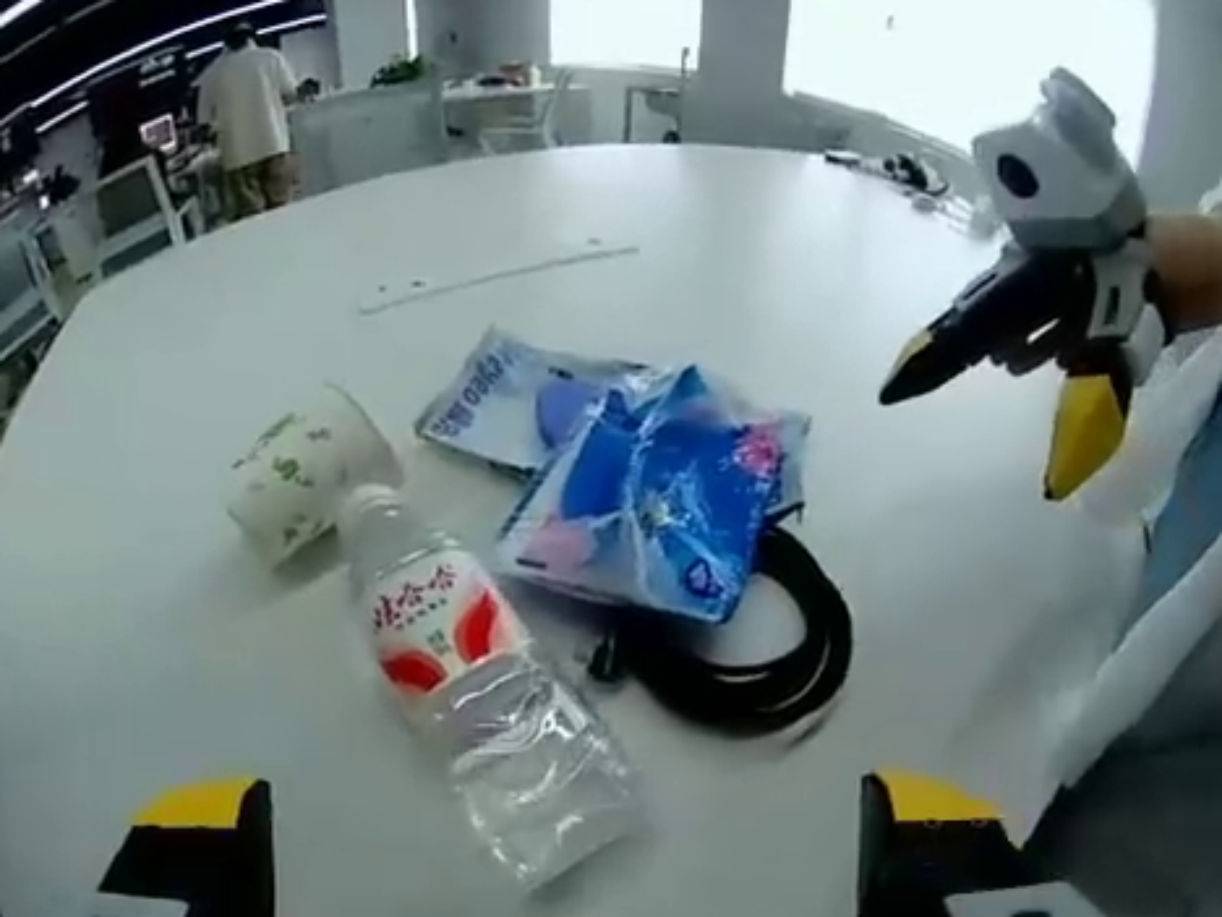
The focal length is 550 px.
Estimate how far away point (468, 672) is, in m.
0.168
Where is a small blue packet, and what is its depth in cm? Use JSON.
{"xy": [680, 529], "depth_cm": 23.5}
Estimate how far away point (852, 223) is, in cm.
69.1
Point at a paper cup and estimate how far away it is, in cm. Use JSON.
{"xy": [319, 450], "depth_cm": 23.5}
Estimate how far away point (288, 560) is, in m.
0.262
